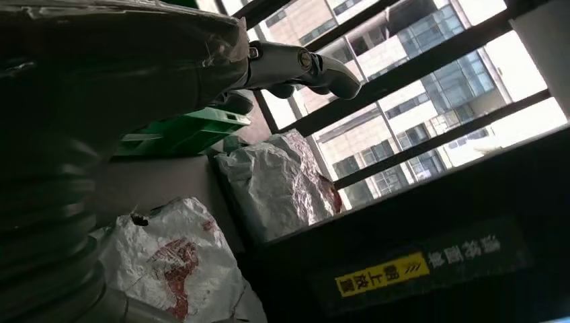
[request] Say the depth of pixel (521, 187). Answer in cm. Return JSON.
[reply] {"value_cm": 20.6}
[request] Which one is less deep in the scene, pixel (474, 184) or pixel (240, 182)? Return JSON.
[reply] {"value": "pixel (474, 184)"}
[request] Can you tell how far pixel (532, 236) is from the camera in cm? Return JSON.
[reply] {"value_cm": 20.0}
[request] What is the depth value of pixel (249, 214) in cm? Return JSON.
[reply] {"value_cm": 35.0}
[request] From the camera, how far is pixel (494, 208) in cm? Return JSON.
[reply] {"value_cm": 21.1}
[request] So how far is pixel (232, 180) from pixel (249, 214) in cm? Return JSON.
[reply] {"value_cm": 4.8}
